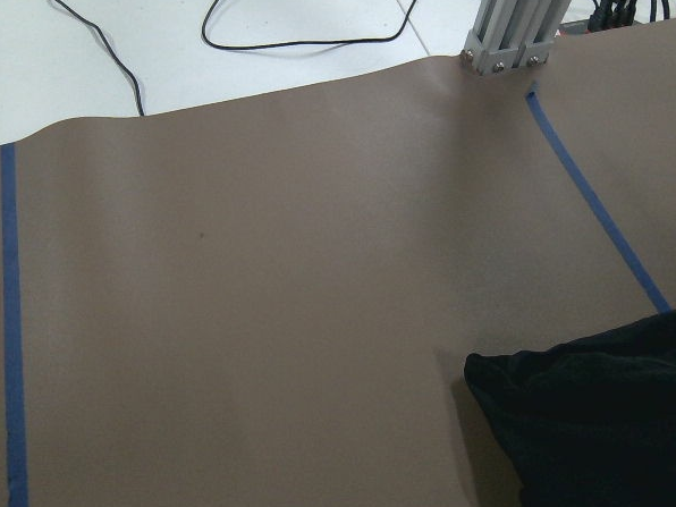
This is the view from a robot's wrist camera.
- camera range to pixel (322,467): 28.8 centimeters
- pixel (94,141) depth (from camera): 38.7 centimeters
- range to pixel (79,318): 32.4 centimeters
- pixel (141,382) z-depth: 30.6 centimeters
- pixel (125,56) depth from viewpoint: 58.3 centimeters
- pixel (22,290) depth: 33.1 centimeters
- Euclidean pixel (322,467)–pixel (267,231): 15.5 centimeters
